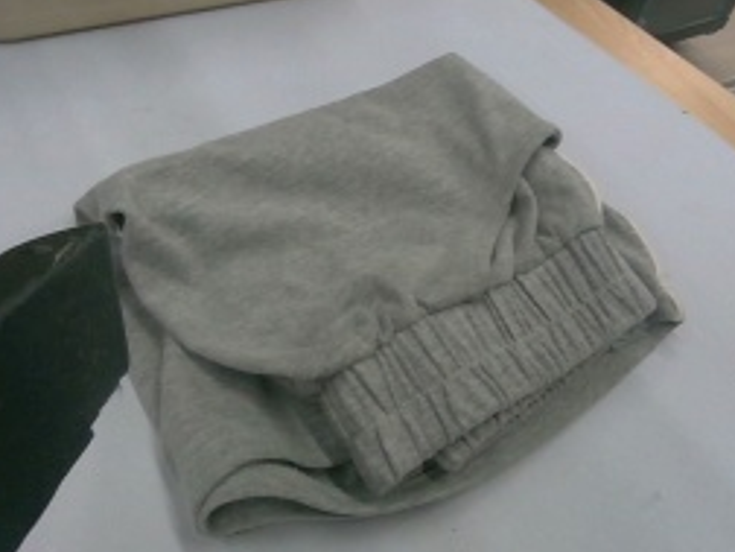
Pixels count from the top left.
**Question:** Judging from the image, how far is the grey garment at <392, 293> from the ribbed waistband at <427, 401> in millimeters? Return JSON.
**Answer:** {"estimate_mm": 41}

